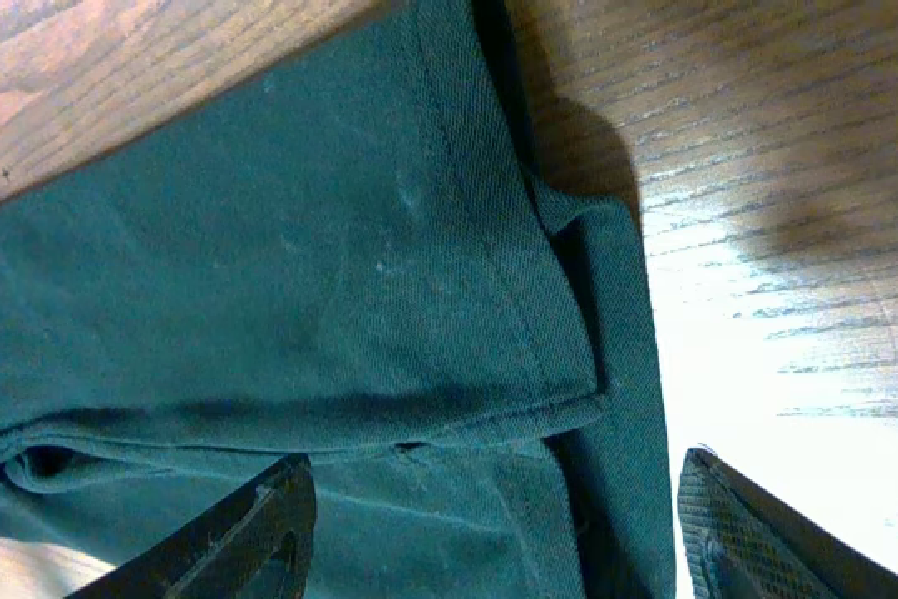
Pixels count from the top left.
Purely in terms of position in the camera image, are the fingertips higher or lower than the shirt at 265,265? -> lower
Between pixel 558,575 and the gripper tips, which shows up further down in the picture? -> pixel 558,575
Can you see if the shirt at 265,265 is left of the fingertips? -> yes
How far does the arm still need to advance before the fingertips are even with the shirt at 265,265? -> roughly 105mm
